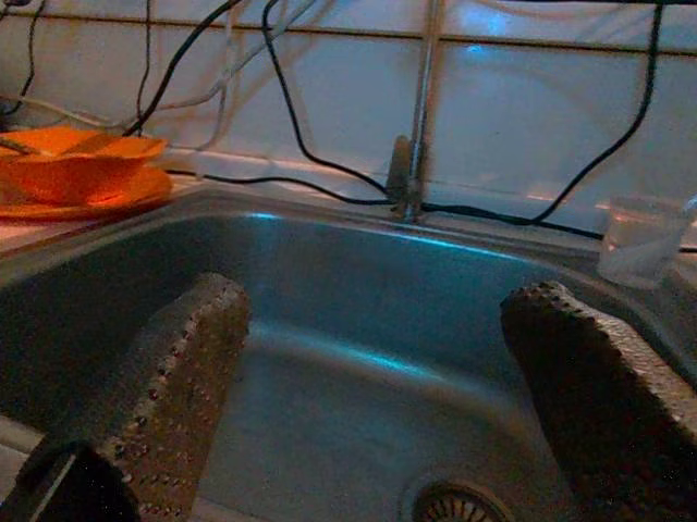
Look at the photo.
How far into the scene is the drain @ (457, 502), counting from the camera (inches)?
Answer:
14.7 inches.
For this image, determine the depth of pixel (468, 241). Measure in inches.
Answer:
17.6 inches.
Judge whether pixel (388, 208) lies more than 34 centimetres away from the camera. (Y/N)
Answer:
Y.
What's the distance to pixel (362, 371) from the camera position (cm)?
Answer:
48.9 centimetres.
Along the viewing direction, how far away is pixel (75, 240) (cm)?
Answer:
37.7 centimetres.
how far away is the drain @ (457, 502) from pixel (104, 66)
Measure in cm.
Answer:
67.7 centimetres.
